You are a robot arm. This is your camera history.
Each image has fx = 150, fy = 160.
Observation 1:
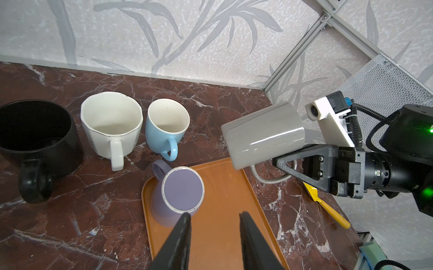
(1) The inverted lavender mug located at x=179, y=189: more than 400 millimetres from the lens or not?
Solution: No.
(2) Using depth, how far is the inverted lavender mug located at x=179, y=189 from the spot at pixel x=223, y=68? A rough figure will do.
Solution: 524 millimetres.
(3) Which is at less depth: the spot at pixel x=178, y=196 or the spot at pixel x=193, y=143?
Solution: The spot at pixel x=178, y=196.
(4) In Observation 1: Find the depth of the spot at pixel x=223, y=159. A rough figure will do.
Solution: 426 millimetres.
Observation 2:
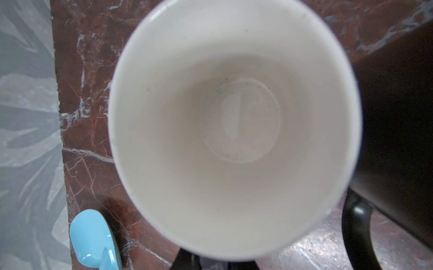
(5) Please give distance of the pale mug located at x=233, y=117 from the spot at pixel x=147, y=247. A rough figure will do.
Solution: 180 millimetres.
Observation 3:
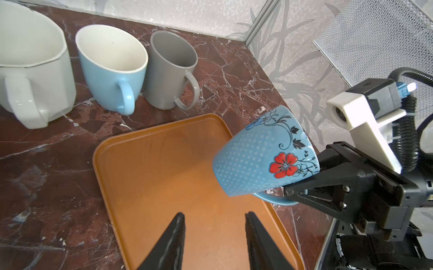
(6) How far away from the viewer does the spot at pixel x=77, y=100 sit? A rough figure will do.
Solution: 252 millimetres.
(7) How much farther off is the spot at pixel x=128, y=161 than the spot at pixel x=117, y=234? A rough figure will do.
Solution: 56 millimetres.
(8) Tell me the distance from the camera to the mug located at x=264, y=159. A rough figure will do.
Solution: 151 millimetres.
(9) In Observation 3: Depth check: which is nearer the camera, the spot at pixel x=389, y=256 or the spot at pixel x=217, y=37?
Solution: The spot at pixel x=389, y=256.
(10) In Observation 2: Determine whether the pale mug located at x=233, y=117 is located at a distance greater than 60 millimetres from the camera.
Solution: Yes.
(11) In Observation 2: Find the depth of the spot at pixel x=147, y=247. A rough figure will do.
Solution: 181 millimetres.
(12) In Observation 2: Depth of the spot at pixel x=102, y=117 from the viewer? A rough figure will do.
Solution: 179 millimetres.
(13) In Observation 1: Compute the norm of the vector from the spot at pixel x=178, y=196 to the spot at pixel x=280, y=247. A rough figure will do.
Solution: 314 millimetres.
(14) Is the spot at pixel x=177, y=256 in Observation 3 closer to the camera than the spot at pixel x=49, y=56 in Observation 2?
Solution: Yes.
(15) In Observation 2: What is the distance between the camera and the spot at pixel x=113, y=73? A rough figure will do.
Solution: 168 millimetres.
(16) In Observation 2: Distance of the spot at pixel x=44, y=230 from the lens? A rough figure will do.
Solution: 243 millimetres.
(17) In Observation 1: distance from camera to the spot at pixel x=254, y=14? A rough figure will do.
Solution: 507 millimetres.
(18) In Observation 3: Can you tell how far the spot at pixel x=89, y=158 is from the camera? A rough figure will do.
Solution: 225 millimetres.
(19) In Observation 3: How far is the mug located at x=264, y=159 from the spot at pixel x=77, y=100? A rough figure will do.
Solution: 306 millimetres.
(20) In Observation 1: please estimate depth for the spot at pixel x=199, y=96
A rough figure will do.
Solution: 541 millimetres.
